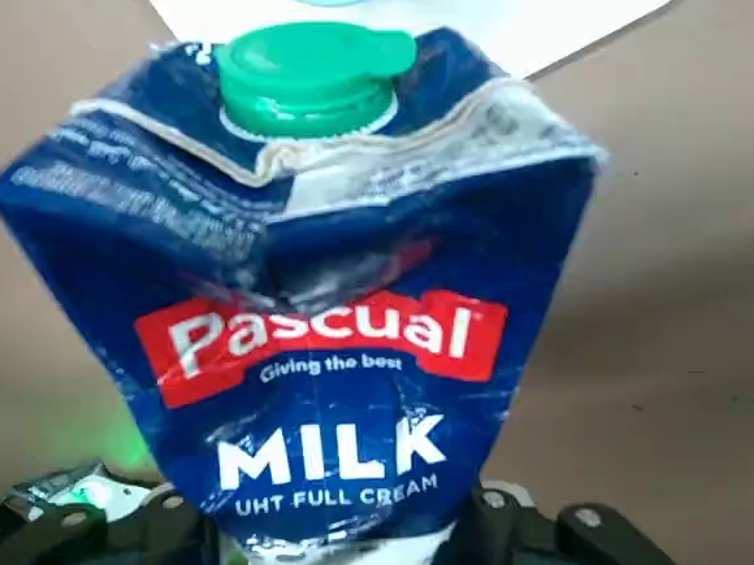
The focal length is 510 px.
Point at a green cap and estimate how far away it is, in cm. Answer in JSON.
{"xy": [299, 79], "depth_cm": 7.9}
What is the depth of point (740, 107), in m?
0.29
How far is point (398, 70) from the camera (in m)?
0.08
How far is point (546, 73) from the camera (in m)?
0.28
